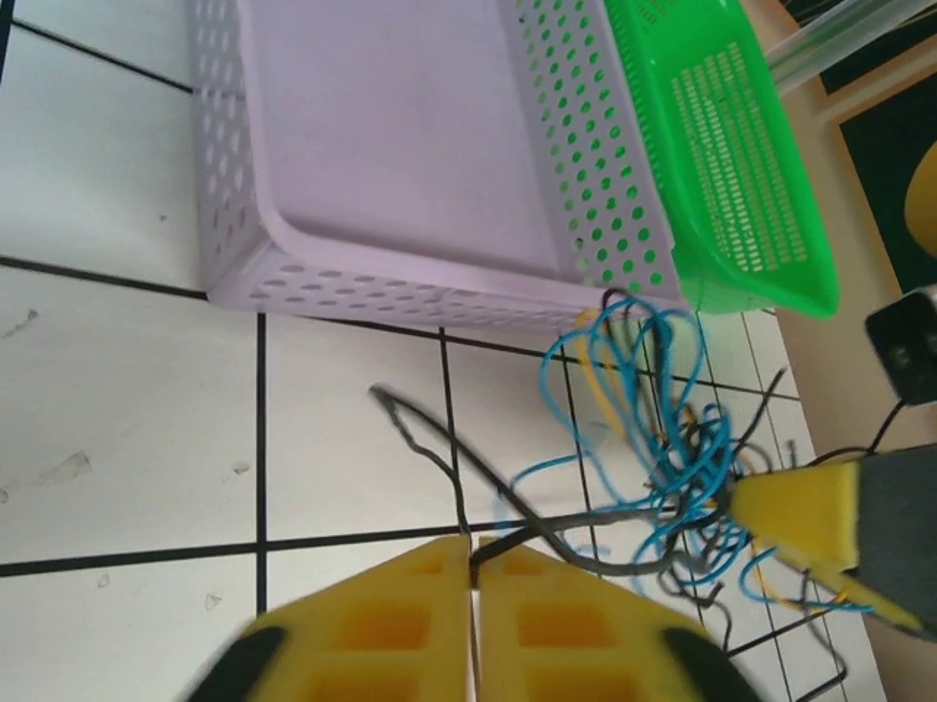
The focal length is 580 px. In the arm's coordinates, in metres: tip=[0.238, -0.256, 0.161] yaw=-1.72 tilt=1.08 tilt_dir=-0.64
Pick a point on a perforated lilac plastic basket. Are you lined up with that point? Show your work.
Perforated lilac plastic basket: at (396, 168)
Spot straight below the gripper: (179, 590)
Gap right in the picture ≈ 0.070 m
Gap up in the picture ≈ 0.224 m
Picture right, in the arm's axes = (cos(yaw), sin(yaw)) = (cos(-1.72), sin(-1.72)) = (-0.149, -0.989)
Picture up, in the arm's axes = (-sin(yaw), cos(yaw)) = (0.989, -0.149)
Move = gap right · picture right + gap up · picture up = 0.070 · (-0.149, -0.989) + 0.224 · (0.989, -0.149) = (0.211, -0.103) m
Goal = tip + move = (0.238, -0.256) + (0.211, -0.103) = (0.449, -0.359) m
Length of the move = √(0.211² + (-0.103)²) = 0.235 m
Lined up (within 0.02 m)? 0.235 ≥ 0.02, so no
